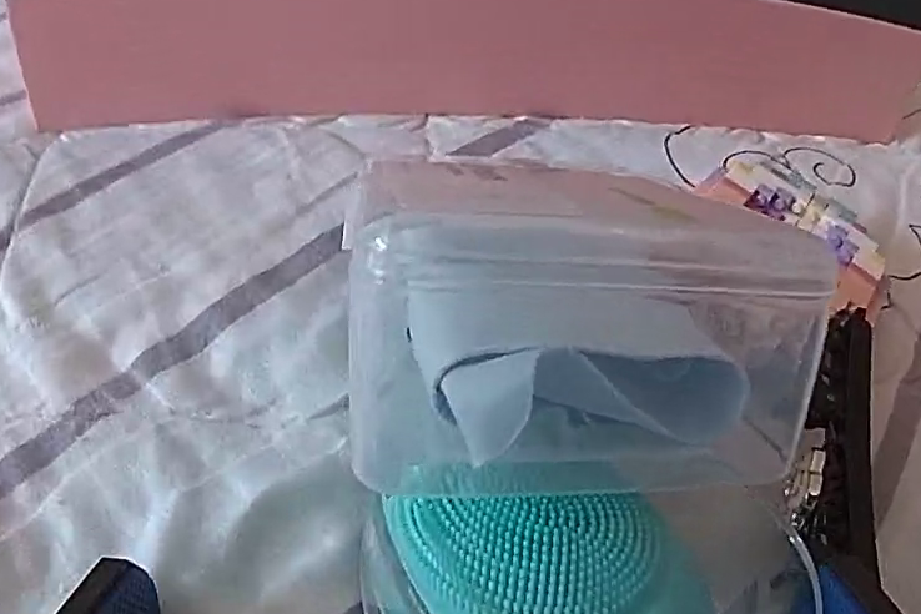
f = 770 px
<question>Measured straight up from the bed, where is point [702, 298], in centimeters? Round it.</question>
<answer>5 cm</answer>
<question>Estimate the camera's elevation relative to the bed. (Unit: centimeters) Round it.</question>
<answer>12 cm</answer>
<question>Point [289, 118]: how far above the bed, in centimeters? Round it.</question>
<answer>0 cm</answer>
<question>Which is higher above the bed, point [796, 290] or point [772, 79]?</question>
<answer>point [796, 290]</answer>
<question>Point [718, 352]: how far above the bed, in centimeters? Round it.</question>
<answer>5 cm</answer>
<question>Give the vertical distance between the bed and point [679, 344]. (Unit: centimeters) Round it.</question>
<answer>5 cm</answer>
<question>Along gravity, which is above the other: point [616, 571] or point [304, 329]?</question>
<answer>point [616, 571]</answer>
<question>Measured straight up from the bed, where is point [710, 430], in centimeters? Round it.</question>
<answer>4 cm</answer>
